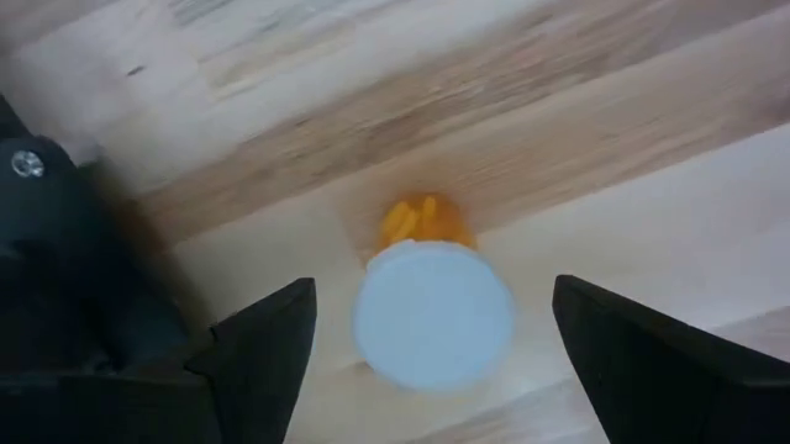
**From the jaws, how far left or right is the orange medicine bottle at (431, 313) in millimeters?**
2 mm left

